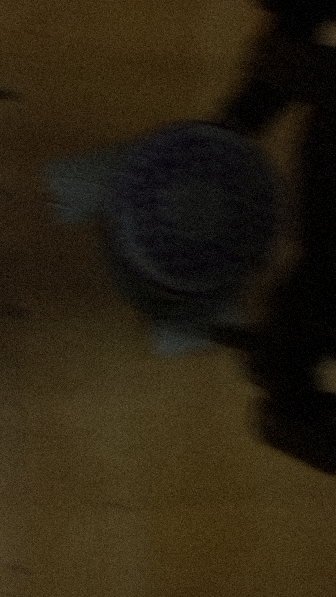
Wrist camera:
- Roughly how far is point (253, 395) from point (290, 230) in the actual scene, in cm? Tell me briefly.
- Looks like 13.5 cm.
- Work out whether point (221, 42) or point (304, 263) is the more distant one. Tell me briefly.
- Probably point (221, 42).
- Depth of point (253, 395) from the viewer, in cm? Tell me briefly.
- Maybe 27.2 cm.
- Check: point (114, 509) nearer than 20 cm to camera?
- no
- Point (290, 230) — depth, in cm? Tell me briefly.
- Point (290, 230) sits about 27.4 cm away.
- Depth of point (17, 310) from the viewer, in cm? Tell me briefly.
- I'd estimate 25.6 cm.
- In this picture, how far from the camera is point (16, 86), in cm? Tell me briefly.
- I'd say 24.9 cm.
